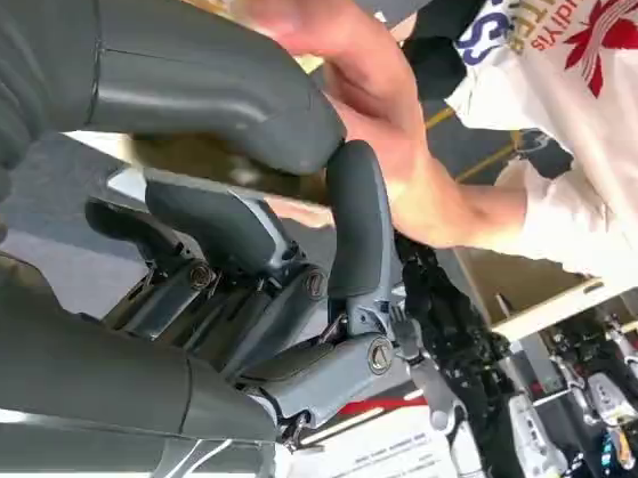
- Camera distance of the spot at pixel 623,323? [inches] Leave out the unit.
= 153.3
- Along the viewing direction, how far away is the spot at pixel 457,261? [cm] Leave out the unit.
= 244.4
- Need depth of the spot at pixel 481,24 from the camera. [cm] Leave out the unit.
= 74.0
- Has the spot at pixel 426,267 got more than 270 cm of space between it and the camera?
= No.
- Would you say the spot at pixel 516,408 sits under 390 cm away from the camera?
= Yes.
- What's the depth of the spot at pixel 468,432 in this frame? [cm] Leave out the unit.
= 159.3
